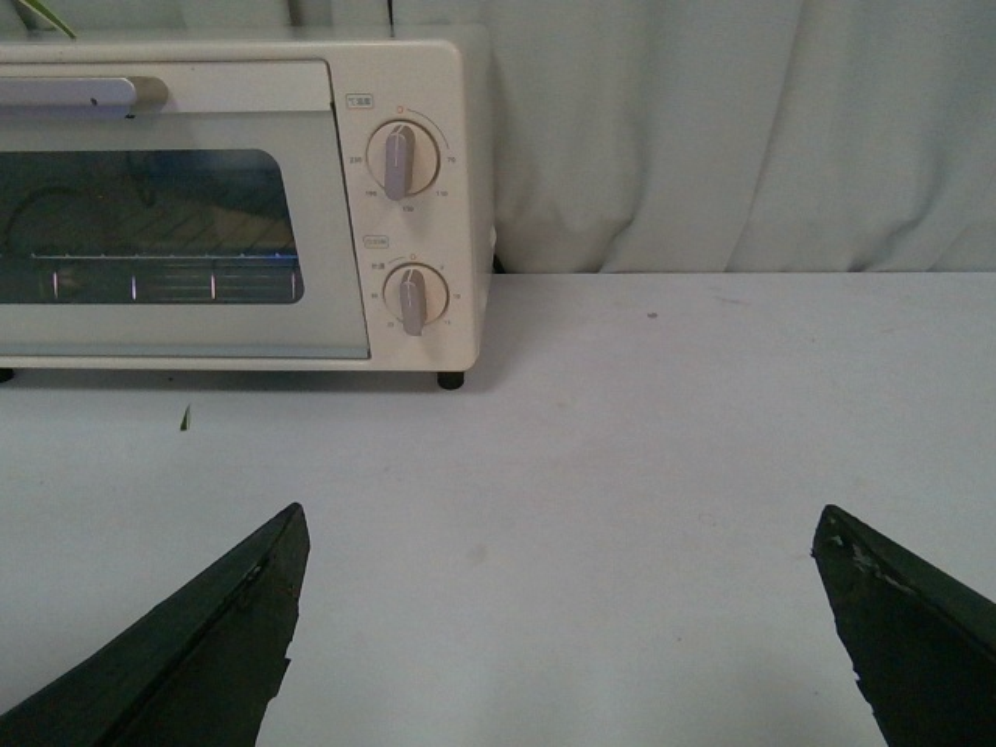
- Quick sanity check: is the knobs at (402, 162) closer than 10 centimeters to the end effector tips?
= No
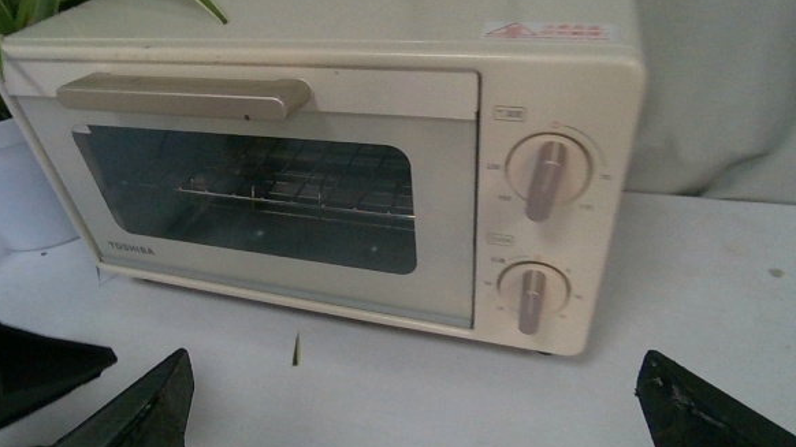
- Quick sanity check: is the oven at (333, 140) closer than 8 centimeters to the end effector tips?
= No
